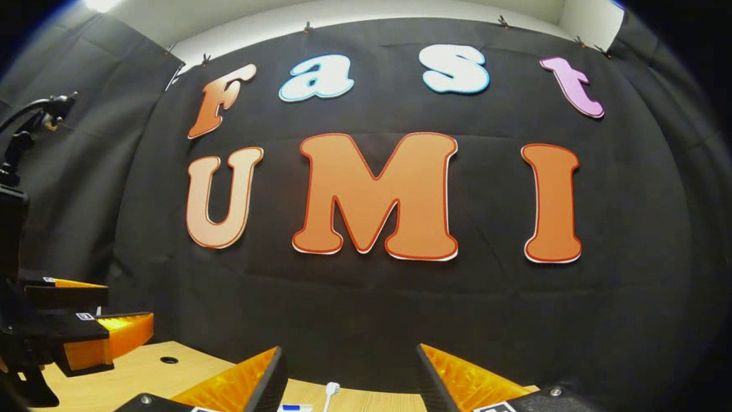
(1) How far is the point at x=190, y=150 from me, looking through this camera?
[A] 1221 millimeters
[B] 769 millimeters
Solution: B
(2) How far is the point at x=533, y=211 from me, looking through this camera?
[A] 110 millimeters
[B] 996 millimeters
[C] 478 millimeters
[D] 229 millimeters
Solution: C
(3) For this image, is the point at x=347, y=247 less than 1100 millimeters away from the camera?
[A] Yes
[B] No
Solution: A
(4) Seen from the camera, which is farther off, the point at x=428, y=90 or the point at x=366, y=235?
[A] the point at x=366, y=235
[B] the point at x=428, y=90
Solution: B
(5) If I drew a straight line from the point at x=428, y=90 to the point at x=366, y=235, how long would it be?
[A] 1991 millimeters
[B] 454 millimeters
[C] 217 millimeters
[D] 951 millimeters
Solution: B
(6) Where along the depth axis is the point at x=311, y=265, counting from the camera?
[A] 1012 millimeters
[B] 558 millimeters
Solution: B
